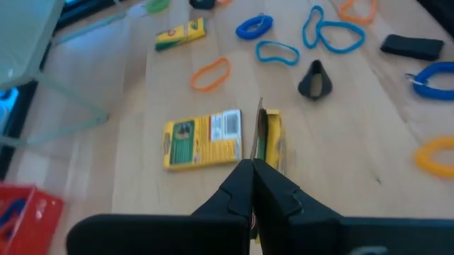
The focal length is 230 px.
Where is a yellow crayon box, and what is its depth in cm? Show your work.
Position in the image: (183, 34)
Edges: (155, 43), (205, 25)
Apparent size = √((205 - 155)² + (43 - 25)²) = 53 px
True size ≈ 9.9 cm
Depth = focal length · true size / apparent size = 230 · 9.9 / 53 = 43.0 cm
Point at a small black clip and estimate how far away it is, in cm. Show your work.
Position in the image: (316, 69)
Edges: (299, 89), (327, 74)
Apparent size = √((327 - 299)² + (89 - 74)²) = 32 px
True size ≈ 3.8 cm
Depth = focal length · true size / apparent size = 230 · 3.8 / 32 = 27.3 cm
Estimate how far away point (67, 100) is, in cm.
45.5
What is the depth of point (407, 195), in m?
0.22
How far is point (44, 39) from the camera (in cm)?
30.7
